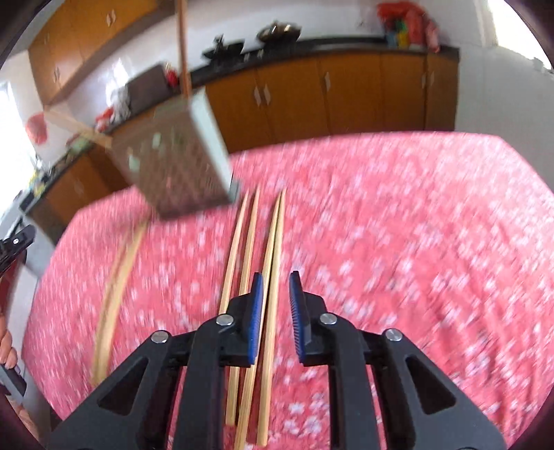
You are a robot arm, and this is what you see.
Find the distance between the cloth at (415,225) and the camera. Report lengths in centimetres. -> 19.2
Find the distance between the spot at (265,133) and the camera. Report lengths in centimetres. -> 133.9
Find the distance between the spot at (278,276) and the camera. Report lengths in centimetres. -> 19.1
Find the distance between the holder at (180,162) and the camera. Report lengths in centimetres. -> 22.4
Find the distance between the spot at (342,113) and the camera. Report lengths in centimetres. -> 124.1
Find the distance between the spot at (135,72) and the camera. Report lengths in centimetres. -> 125.9
